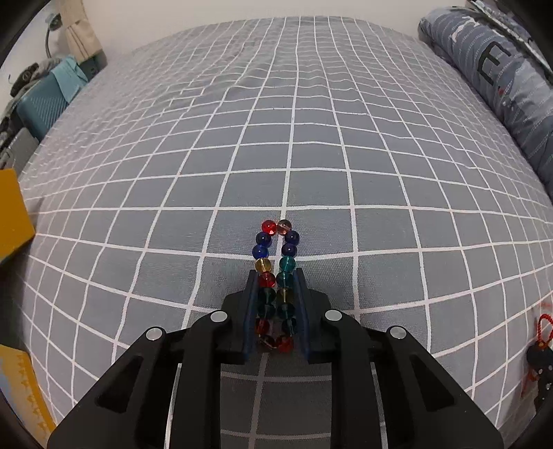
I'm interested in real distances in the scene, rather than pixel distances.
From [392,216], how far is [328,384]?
4.81 inches

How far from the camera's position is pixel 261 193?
0.524 ft

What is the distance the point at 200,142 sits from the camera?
201 mm

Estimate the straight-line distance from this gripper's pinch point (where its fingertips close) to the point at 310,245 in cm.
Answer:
3.3

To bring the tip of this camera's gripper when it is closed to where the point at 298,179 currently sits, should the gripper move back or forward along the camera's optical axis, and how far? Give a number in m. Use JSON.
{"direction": "forward", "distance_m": 0.034}

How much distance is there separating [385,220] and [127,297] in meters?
0.195

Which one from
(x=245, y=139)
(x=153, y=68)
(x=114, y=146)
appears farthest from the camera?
(x=153, y=68)

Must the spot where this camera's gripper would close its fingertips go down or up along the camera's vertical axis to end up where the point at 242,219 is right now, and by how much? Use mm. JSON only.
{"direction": "up", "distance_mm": 40}

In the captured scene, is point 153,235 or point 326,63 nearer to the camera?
point 153,235

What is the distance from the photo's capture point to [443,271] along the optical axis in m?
0.115

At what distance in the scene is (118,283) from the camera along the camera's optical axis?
0.403 feet

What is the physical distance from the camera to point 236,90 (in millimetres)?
266

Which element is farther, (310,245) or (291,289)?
(310,245)

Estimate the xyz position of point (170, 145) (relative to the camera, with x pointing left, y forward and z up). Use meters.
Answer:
(0.118, 0.205, 0.090)

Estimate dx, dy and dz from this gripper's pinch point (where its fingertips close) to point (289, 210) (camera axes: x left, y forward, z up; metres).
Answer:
(-0.010, 0.019, 0.046)

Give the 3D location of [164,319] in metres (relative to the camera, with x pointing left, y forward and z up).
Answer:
(0.069, 0.110, -0.058)

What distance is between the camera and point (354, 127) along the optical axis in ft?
0.678

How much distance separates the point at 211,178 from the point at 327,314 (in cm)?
14.4

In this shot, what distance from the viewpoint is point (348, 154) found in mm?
180

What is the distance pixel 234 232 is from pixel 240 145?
9.7cm

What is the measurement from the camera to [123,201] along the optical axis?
16.6 cm

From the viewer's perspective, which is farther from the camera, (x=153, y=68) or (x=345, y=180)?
(x=153, y=68)

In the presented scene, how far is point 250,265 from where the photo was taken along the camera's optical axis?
0.129 m

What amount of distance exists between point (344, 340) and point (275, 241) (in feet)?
0.279

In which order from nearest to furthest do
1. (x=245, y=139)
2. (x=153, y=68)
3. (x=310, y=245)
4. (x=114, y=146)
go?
(x=310, y=245) → (x=245, y=139) → (x=114, y=146) → (x=153, y=68)

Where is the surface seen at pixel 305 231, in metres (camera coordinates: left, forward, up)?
(-0.020, 0.140, -0.003)

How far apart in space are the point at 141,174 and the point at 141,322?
0.147 metres
